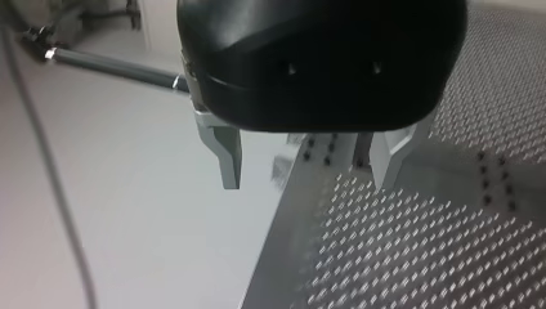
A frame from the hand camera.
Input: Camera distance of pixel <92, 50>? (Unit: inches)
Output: 78.4 inches.
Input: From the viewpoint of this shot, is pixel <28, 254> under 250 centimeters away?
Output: Yes.
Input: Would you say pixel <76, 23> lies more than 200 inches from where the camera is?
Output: No.
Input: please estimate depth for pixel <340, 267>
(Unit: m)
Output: 0.418 meters.
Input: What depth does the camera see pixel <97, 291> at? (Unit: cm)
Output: 104.8 centimeters.
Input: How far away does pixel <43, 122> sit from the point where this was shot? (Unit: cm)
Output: 154.3 centimeters.
